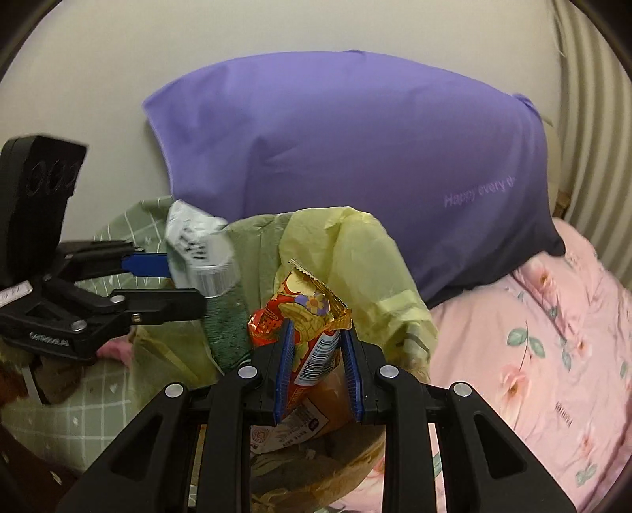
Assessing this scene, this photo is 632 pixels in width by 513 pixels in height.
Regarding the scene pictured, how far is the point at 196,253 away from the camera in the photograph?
0.124 m

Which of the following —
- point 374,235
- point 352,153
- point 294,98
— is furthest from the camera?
point 352,153

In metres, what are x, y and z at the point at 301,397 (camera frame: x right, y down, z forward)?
(-0.008, 0.074, 0.121)

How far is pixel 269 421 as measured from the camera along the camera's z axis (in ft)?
0.202

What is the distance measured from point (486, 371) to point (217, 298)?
0.458 m

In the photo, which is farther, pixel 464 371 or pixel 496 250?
pixel 496 250

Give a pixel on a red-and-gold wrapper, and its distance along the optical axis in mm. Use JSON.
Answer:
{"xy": [304, 315], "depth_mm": 125}

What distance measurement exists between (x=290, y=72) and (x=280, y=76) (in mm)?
17

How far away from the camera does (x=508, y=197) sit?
455 millimetres

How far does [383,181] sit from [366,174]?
0.111ft

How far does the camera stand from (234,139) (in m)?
0.263

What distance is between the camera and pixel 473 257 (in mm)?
473

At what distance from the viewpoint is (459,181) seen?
1.304 ft

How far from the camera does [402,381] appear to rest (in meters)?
0.070

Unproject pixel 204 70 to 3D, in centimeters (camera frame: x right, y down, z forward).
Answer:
(-16.4, -28.4, 24.3)

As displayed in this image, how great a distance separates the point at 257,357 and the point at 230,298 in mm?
62

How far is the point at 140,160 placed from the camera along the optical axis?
30.5 cm

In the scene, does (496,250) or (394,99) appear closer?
(394,99)
